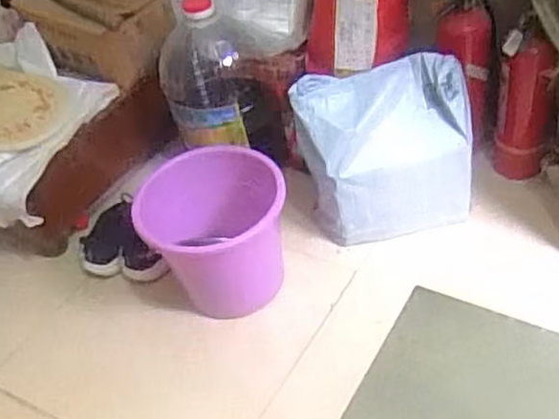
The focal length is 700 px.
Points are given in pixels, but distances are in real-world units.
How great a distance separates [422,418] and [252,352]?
1.02m

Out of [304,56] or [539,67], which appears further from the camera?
[304,56]

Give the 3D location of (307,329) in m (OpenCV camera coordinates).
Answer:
(0.062, 0.265, 1.535)

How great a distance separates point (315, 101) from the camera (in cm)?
149.2

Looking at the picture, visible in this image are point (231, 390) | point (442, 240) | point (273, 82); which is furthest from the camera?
point (273, 82)

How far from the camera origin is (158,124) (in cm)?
190.4

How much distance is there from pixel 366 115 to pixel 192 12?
0.46m

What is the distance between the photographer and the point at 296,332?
1535mm

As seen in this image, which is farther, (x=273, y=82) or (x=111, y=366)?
(x=273, y=82)

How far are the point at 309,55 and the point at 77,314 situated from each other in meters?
0.83

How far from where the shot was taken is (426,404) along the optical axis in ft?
1.74

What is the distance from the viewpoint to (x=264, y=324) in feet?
5.13

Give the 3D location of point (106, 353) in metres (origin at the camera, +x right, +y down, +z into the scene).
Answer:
(-0.375, 0.318, 1.587)

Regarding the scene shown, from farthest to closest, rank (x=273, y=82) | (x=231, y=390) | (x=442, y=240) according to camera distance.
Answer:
1. (x=273, y=82)
2. (x=442, y=240)
3. (x=231, y=390)

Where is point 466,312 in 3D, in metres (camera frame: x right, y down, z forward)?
(0.160, 0.088, 0.582)

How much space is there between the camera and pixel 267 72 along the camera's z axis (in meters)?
1.81

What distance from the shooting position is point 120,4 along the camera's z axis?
5.536ft

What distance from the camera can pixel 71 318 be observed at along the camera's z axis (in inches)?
66.08

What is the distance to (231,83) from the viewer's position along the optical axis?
1848mm

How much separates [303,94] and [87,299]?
0.71m

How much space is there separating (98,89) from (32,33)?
27.6cm

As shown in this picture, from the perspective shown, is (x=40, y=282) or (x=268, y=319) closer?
(x=268, y=319)

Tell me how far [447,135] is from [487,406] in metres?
1.05
